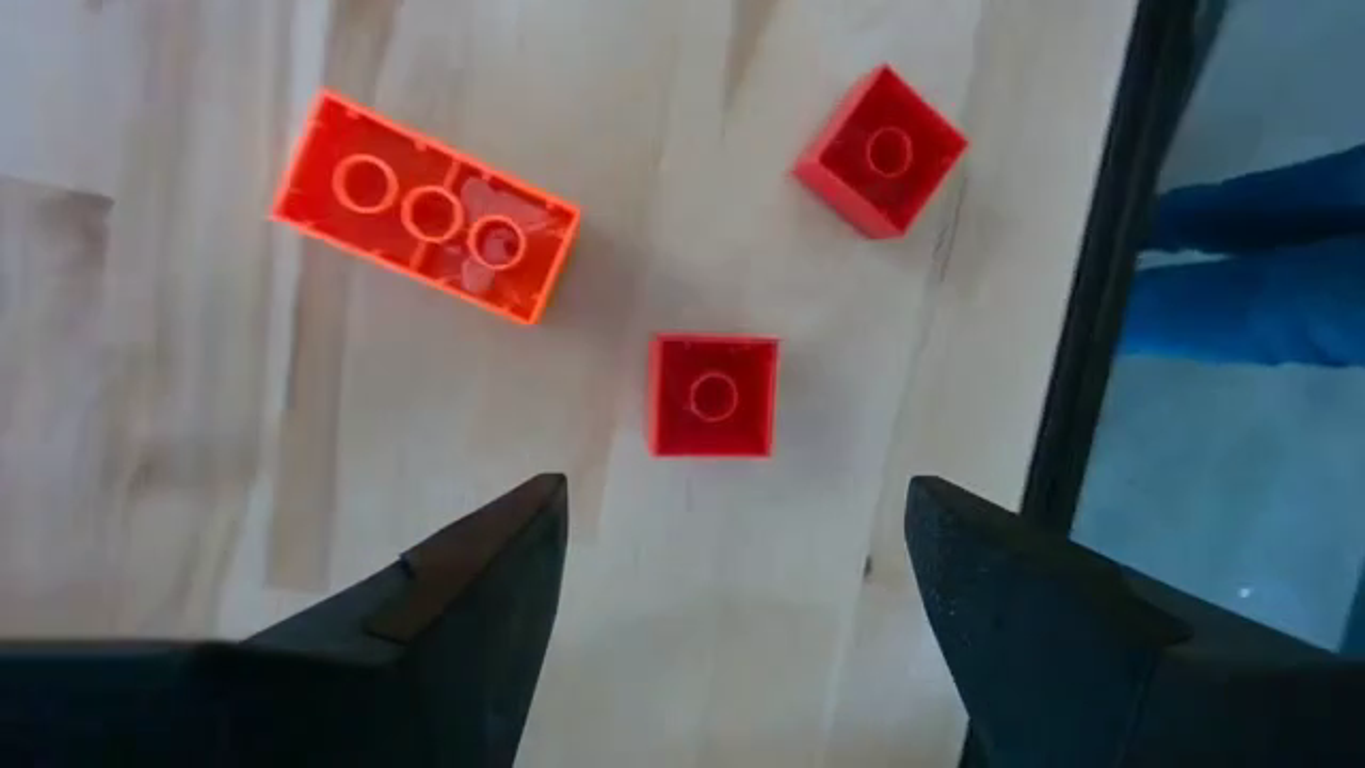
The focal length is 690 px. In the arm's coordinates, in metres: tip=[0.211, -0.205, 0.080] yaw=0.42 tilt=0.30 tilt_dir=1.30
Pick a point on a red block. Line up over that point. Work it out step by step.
Red block: pixel (713, 372)
Going straight down, the gripper lands at: (670, 430)
Offset right in the picture ≈ 0.012 m
Offset up in the picture ≈ 0.014 m
Picture right, in the arm's axes = (cos(yaw), sin(yaw)) = (cos(0.42), sin(0.42)) = (0.913, 0.408)
Picture up, in the arm's axes = (-sin(yaw), cos(yaw)) = (-0.408, 0.913)
Move = offset right * picture right + offset up * picture up = 0.012 * (0.913, 0.408) + 0.014 * (-0.408, 0.913) = (0.005, 0.018) m
New position = tip + move = (0.211, -0.205) + (0.005, 0.018) = (0.216, -0.187) m
Distance to move = sqrt(0.005^2 + 0.018^2) = 0.019 m
Already lined up (within 0.02 m)? 0.019 < 0.02, so yes
